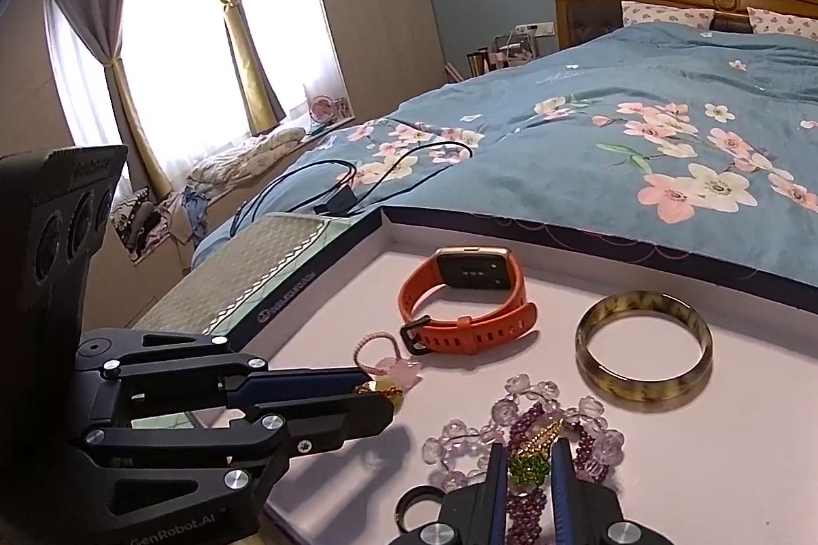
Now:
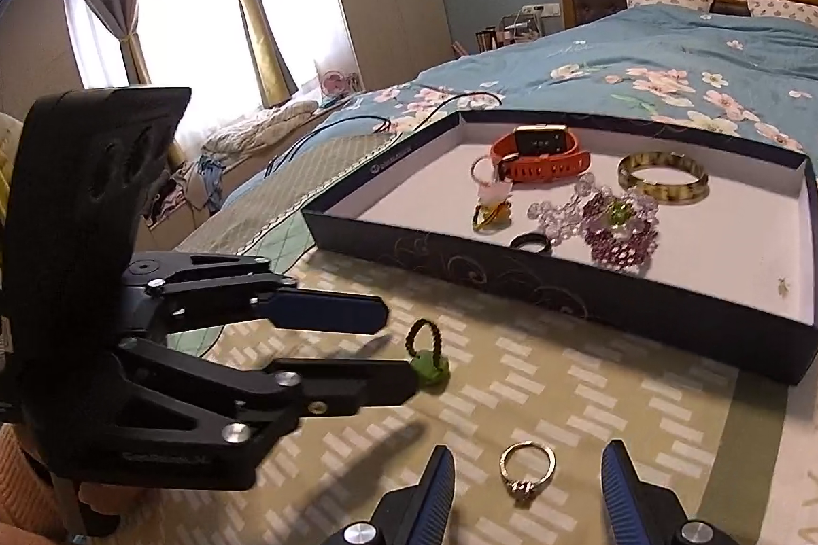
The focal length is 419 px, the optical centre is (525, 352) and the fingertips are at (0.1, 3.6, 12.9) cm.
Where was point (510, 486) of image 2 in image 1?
out of view
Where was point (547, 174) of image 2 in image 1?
[471, 345]
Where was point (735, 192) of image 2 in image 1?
[751, 360]
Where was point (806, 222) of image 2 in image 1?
out of view
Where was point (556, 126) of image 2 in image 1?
[494, 248]
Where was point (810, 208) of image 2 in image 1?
out of view
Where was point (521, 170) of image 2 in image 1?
[433, 339]
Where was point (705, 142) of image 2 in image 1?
[710, 276]
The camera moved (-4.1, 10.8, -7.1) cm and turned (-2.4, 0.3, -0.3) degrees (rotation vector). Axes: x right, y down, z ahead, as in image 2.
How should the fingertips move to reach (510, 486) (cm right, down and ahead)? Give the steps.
In image 1: out of view, so can't triangulate
Depth by eye ≈ 13.5 cm
Right of the camera ≈ -0.5 cm
Down from the camera ≈ 4.5 cm
Offset = (right, down, depth) - fingertips = (-0.5, 4.5, 13.5) - (0.1, 3.6, 12.9) = (-0.6, 0.9, 0.6) cm
If I closed now, would that point be between the fingertips? yes
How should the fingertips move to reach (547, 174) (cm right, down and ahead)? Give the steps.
In image 1: (471, 345)
Lens distortion: too large to triangulate
Depth by eye ≈ 26.6 cm
Right of the camera ≈ 1.5 cm
Down from the camera ≈ -12.1 cm
Offset = (right, down, depth) - fingertips = (1.5, -12.1, 26.6) - (0.1, 3.6, 12.9) = (1.4, -15.7, 13.7) cm
If I closed now, would that point be between the fingertips? no
